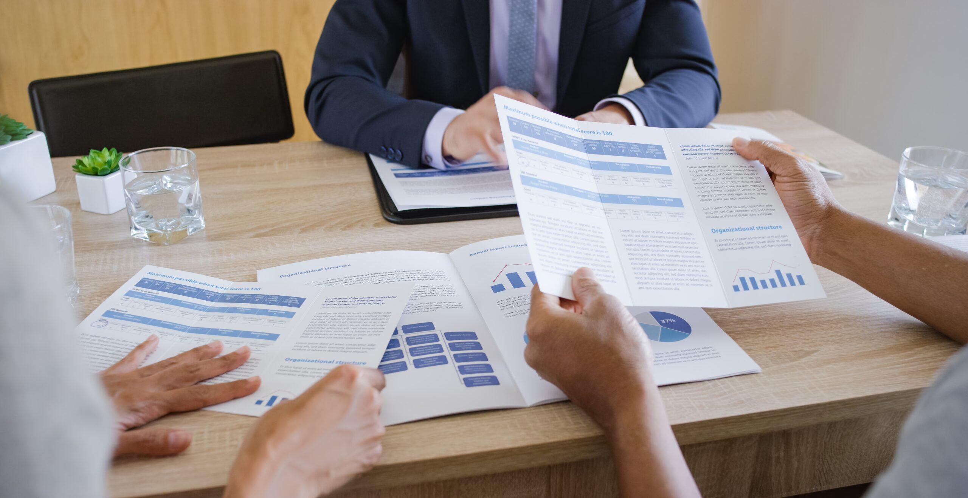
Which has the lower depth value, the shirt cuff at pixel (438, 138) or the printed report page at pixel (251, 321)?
the printed report page

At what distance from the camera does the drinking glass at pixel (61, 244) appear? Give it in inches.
26.6 inches

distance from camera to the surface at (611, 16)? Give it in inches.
44.5 inches

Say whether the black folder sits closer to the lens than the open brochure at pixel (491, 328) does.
no

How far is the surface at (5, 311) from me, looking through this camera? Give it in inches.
13.2 inches

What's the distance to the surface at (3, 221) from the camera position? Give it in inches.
13.4 inches

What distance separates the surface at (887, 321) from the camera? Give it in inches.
27.2 inches

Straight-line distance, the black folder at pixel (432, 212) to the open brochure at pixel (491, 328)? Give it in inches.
8.9 inches

